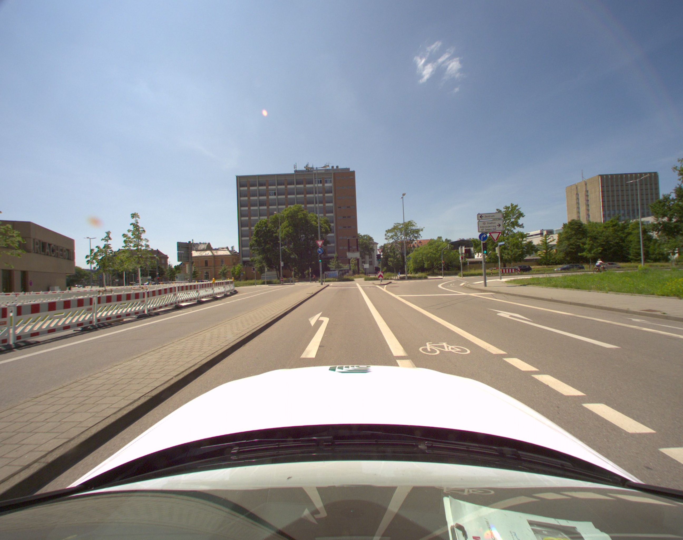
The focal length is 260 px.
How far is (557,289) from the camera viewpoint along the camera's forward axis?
14.2 meters

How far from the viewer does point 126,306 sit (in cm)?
1599

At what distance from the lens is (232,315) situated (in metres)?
9.46

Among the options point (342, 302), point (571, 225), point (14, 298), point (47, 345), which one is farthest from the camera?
point (571, 225)

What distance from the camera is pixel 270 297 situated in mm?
16167

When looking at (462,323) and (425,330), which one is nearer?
(425,330)

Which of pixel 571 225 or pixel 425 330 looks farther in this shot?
pixel 571 225

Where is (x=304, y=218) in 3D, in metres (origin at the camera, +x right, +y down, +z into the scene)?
(-10.58, -12.32, 64.51)

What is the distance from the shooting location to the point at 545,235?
2266 inches

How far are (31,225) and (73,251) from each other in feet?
40.7

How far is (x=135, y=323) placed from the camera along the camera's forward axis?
9174 millimetres

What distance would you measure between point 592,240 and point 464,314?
231 ft

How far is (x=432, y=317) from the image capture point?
809 centimetres

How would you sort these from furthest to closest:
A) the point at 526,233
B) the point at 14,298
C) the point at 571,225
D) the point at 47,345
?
the point at 571,225, the point at 526,233, the point at 14,298, the point at 47,345

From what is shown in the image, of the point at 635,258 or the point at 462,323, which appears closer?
the point at 462,323

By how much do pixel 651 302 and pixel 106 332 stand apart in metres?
18.0

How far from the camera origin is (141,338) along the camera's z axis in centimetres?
655

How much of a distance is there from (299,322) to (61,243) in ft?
134

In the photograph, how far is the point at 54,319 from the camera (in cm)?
1167

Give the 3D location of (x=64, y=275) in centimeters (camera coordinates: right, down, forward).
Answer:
(-3493, 86, 3170)

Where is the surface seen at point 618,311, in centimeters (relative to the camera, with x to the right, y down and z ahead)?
(878, 135, 826)

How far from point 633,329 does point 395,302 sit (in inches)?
293

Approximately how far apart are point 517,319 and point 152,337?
996cm
